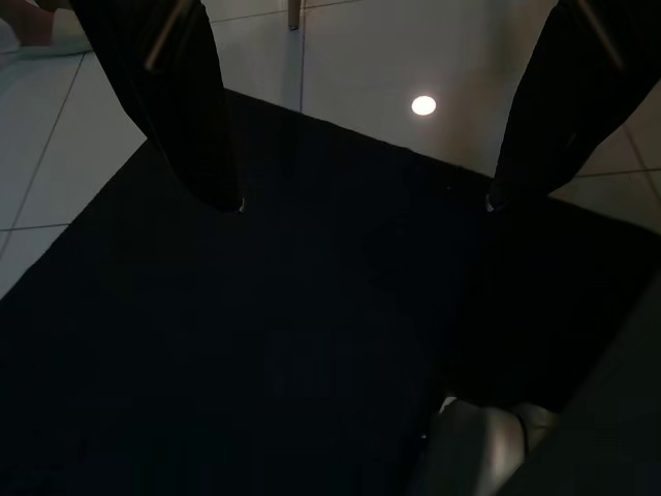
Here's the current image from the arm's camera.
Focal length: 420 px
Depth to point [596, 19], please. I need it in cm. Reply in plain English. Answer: From where the picture was taken, point [596, 19] is about 7.1 centimeters away.
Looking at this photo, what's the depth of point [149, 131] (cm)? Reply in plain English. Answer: From the lens, point [149, 131] is about 7.8 centimeters away.
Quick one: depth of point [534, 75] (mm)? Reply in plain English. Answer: The distance from the camera to point [534, 75] is 91 millimeters.
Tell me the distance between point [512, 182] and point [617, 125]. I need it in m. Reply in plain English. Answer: The vector from point [512, 182] to point [617, 125] has a length of 0.027 meters.
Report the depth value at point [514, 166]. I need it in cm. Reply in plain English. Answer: The distance between the lens and point [514, 166] is 10.1 centimeters.
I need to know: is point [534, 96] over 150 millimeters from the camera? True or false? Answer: false
